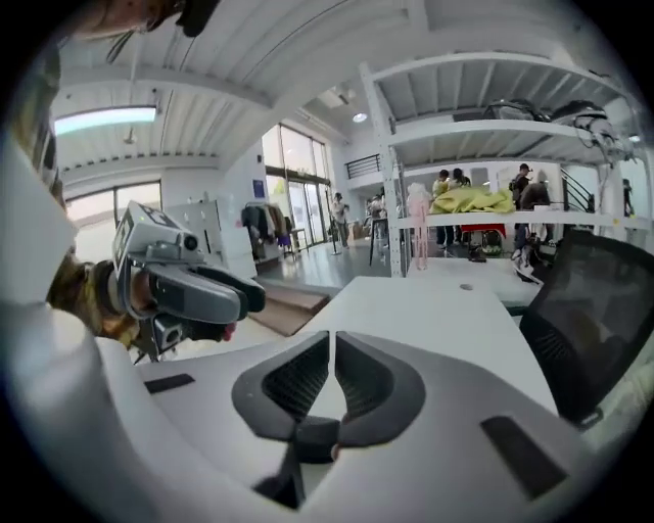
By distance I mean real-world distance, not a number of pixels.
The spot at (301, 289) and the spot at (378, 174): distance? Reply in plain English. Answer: Estimated: 6.48 m.
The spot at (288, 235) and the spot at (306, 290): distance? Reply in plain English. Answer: Estimated: 2.35 m.
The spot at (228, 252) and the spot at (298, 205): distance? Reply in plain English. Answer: Estimated: 3.27 m.
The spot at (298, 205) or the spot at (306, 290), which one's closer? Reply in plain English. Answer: Should be the spot at (306, 290).
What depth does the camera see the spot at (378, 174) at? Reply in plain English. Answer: The camera is 6.36 m from the spot at (378, 174).
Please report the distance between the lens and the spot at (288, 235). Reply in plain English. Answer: About 4.14 m from the camera.
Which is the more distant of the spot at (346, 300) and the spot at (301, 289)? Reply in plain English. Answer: The farther one is the spot at (301, 289).
